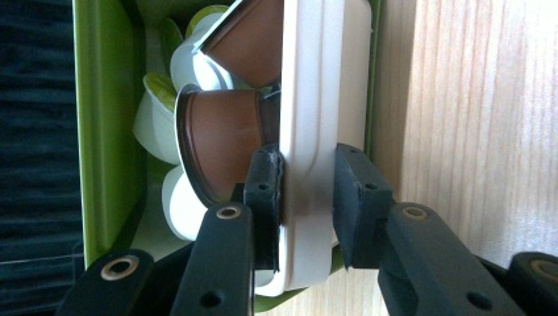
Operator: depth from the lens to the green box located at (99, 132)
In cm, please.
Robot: 11.3 centimeters
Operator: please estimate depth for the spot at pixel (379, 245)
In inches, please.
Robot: 3.0 inches
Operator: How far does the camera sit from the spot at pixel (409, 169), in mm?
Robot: 126 millimeters
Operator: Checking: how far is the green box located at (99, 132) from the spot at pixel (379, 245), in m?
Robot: 0.110 meters
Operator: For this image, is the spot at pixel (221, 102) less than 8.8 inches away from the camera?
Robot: Yes
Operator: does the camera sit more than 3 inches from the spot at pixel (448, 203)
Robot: Yes
